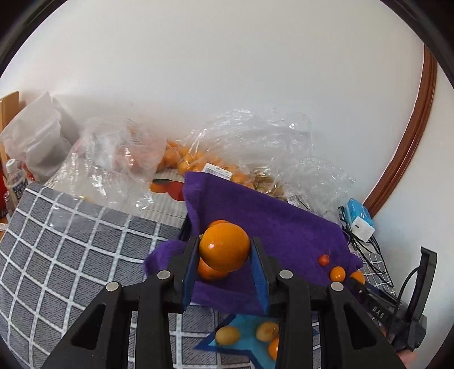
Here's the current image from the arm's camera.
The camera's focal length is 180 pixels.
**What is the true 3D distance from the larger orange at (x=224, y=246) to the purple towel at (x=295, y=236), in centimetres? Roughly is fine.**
About 26 cm, straight-line.

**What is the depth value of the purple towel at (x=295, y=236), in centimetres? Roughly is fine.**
I'd say 31 cm.

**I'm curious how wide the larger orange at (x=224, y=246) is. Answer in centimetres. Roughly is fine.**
My estimate is 3 cm.

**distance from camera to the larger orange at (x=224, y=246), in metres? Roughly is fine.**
Maybe 0.10 m.

